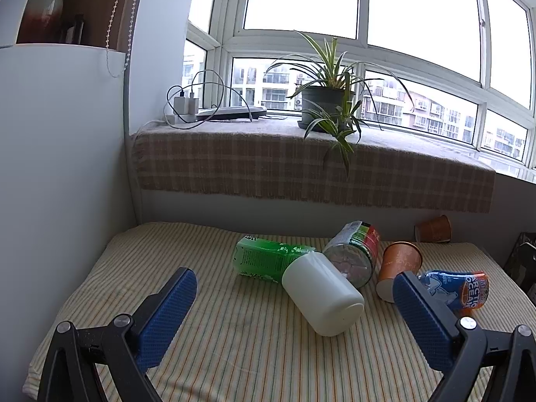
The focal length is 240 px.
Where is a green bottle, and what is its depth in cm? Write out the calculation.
Position in the image: (268, 259)
Endpoints: (270, 280), (276, 241)
Apparent size = sqrt((276 - 270)^2 + (280 - 241)^2) = 39 px
Physical size ≈ 5.8 cm
Distance from the camera = focal length * physical size / apparent size = 240 * 5.8 / 39 = 35.7 cm
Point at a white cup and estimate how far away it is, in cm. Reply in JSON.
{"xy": [323, 295], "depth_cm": 25.6}
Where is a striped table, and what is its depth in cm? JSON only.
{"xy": [234, 366], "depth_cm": 21.6}
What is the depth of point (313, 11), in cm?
92.4
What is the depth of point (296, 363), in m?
0.228
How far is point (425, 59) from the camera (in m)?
1.030
